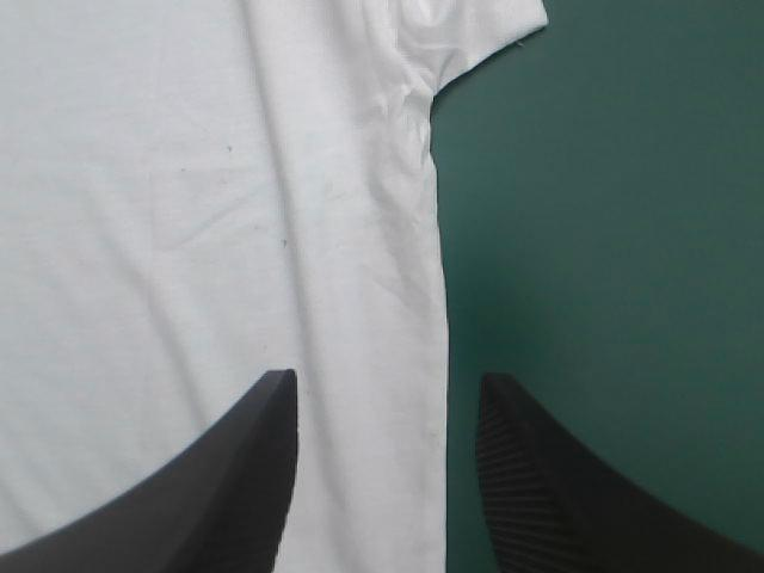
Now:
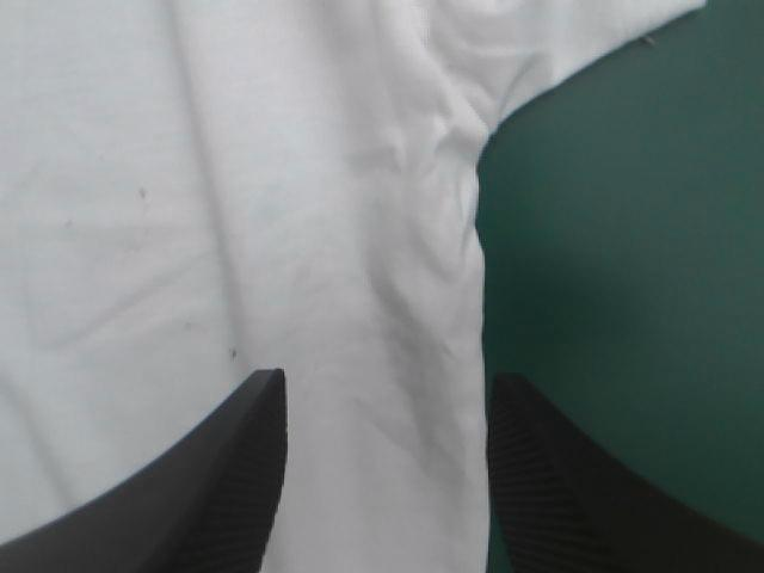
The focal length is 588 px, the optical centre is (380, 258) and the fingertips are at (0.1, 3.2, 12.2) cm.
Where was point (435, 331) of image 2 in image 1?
[408, 212]
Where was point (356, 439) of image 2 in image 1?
[363, 290]
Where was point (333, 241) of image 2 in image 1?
[346, 168]
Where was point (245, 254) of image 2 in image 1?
[293, 175]
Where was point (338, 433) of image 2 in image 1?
[352, 288]
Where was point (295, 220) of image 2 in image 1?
[324, 155]
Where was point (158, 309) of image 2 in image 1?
[237, 219]
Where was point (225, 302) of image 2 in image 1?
[279, 211]
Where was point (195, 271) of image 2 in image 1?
[261, 193]
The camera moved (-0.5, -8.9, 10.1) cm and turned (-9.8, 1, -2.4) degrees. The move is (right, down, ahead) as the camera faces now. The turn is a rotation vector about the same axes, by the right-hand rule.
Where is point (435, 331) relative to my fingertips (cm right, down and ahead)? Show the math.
In image 1: (408, 212)
Lens distortion: small
Without the rotation = (408, 212) rotated by (9.8, -1, 2.4) degrees = (402, 110)
Parallax in y = 110 − 331 = -221 px
Pixels from centre = 110 − 258 = -148 px
Depth = (focal length × move down − pixels from centre × move ahead) ÷ parallax = (588 × (-8.9) − (-148) × 10.1) ÷ (-221) = (-5233.2 − (-1494.8)) ÷ (-221) = -3738.4 ÷ (-221) = 16.9 cm
Right of the camera = (x − centre x) × depth ÷ focal length = (435 − 380) × 16.9 ÷ 588 = 1.6 cm
Down from the camera = (y − centre y) × depth ÷ focal length = (331 − 258) × 16.9 ÷ 588 = 2.1 cm
Offset = (right, down, depth) − fingertips = (1.6, 2.1, 16.9) − (0.1, 3.2, 12.2) = (1.5, -1.1, 4.7) cm
Between the fingers? no
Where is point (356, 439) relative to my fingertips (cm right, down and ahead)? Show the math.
In image 1: (363, 290)
Lens distortion: small
Without the rotation = (363, 290) rotated by (9.8, -1, 2.4) degrees = (353, 188)
Parallax in y = 188 − 439 = -251 px
Pixels from centre = 188 − 258 = -70 px
Depth = (focal length × move down − pixels from centre × move ahead) ÷ parallax = (588 × (-8.9) − (-70) × 10.1) ÷ (-251) = (-5233.2 − (-707)) ÷ (-251) = -4526.2 ÷ (-251) = 18.0 cm
Right of the camera = (x − centre x) × depth ÷ focal length = (356 − 380) × 18.0 ÷ 588 = -0.7 cm
Down from the camera = (y − centre y) × depth ÷ focal length = (439 − 258) × 18.0 ÷ 588 = 5.5 cm
Offset = (right, down, depth) − fingertips = (-0.7, 5.5, 18.0) − (0.1, 3.2, 12.2) = (-0.8, 2.3, 5.8) cm
Between the fingers? no
